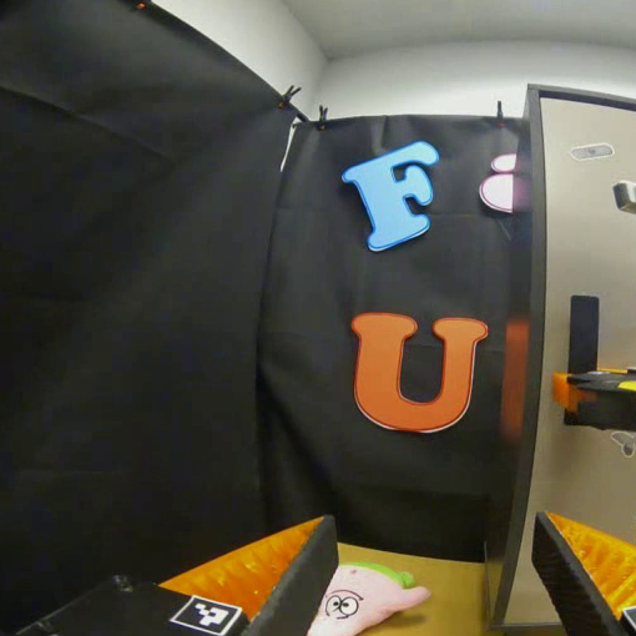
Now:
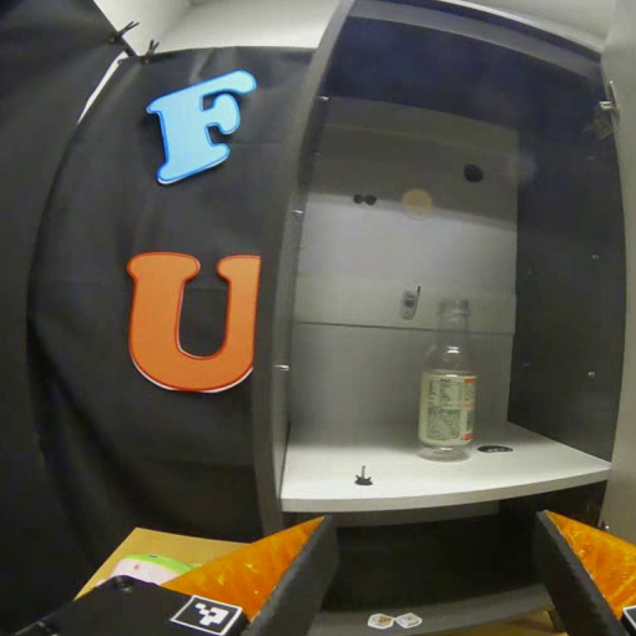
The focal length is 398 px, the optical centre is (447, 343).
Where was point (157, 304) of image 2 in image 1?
[380, 358]
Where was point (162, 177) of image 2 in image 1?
[372, 245]
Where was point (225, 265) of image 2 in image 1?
[439, 325]
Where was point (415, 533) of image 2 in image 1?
hidden
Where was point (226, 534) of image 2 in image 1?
[426, 551]
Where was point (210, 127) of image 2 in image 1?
[407, 198]
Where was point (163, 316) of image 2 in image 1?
[386, 367]
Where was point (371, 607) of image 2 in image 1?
hidden
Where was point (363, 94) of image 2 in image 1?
hidden
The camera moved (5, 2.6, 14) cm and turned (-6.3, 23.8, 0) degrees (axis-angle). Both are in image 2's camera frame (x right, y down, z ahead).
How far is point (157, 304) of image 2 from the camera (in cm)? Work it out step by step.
Match in image 1: (380, 358)
Lens distortion: too large to triangulate
Depth by eye ≈ 58.8 cm
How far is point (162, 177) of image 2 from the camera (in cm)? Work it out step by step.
Match in image 1: (372, 245)
Lens distortion: too large to triangulate
Depth by eye ≈ 59.2 cm
